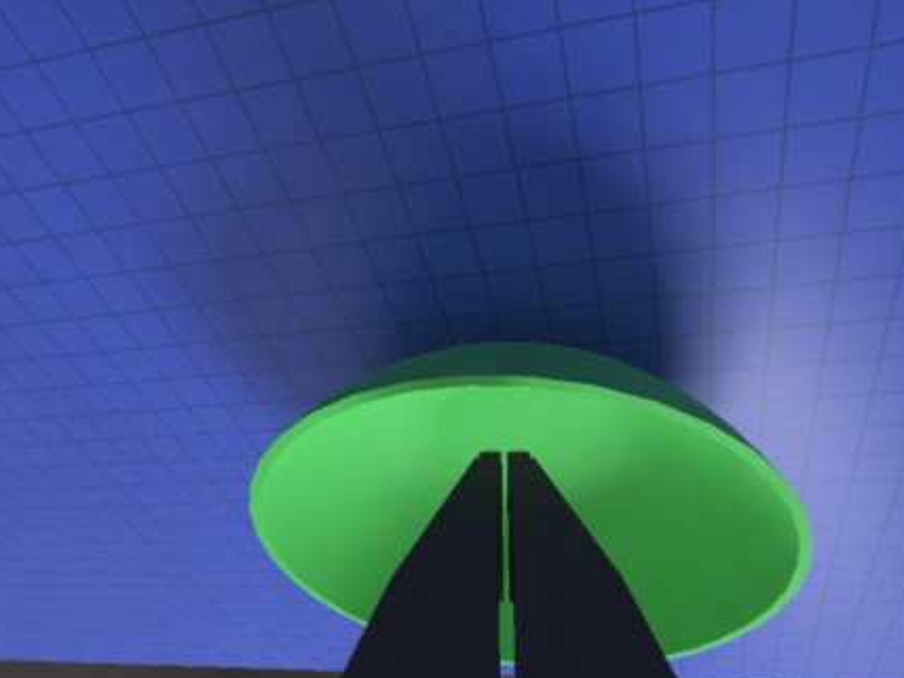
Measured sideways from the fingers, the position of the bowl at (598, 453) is 3.1 cm right.
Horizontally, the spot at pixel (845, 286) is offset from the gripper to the right.
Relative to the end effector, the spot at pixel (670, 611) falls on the right.
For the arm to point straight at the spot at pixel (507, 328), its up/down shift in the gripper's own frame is 0.7 cm up.
